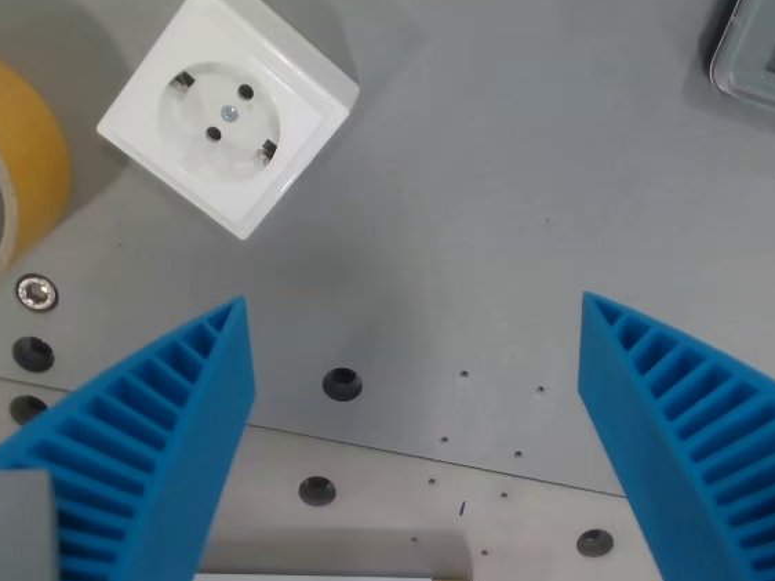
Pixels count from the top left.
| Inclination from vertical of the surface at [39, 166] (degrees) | 0 deg |
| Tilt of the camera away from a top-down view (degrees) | 24 deg |
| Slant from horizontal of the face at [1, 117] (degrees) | 90 deg |
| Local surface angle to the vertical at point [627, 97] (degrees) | 90 deg |
